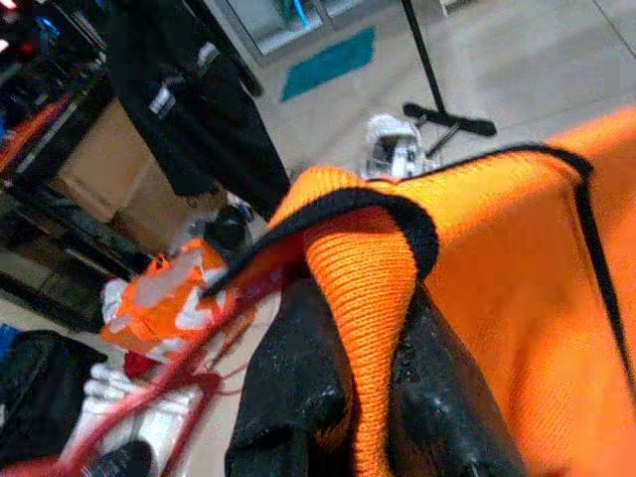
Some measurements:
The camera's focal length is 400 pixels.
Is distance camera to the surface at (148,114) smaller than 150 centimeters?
Yes
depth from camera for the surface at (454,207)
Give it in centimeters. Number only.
9.5
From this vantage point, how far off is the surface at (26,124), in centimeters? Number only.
122.3
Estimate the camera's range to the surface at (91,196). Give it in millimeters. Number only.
1204
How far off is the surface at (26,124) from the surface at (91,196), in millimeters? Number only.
305
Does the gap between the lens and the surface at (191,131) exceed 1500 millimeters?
No
